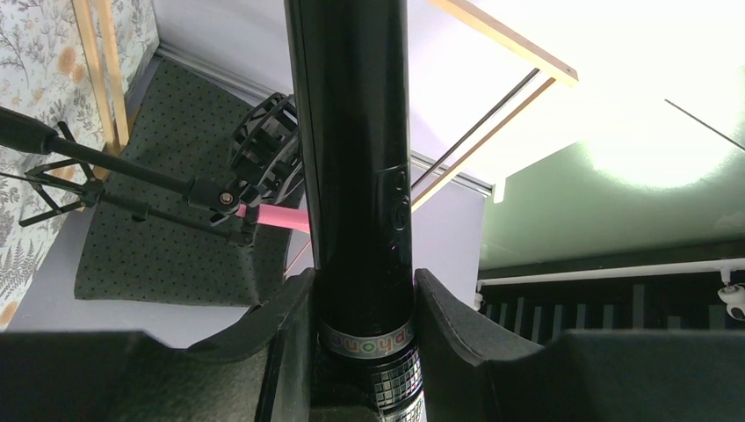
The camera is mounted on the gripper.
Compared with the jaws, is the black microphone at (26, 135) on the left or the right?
left
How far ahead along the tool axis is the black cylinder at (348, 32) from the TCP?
1.5cm
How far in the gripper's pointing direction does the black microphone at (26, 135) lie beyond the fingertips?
11.9cm
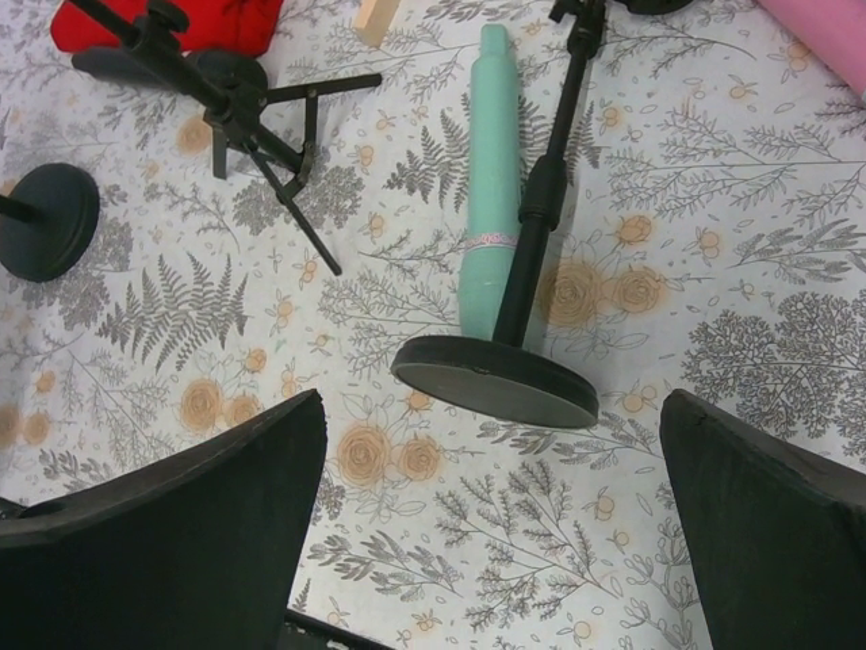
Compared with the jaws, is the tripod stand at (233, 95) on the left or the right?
left
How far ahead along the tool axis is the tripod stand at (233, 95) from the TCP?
26.5cm
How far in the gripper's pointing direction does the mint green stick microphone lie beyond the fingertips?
22.2cm
